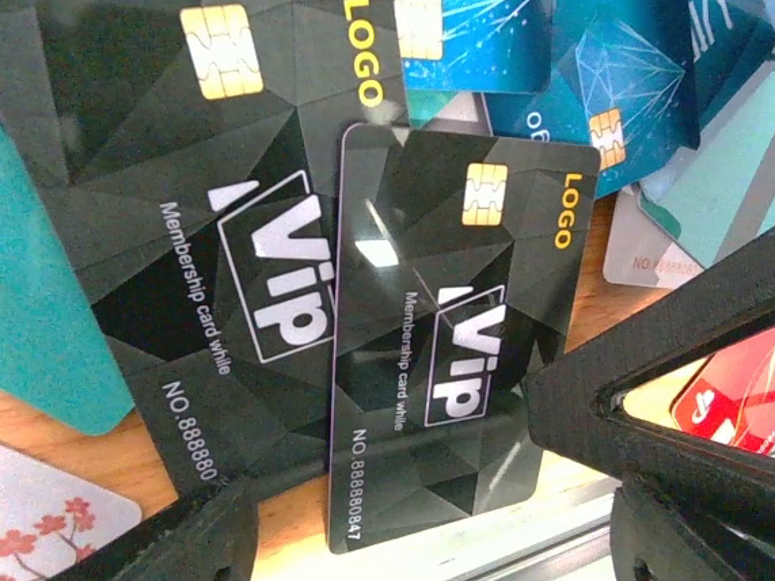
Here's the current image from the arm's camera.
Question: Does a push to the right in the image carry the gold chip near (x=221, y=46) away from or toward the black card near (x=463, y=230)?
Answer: toward

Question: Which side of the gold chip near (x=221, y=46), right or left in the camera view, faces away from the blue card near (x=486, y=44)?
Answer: left

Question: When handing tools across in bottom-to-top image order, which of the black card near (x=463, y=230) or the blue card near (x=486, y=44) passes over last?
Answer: the blue card

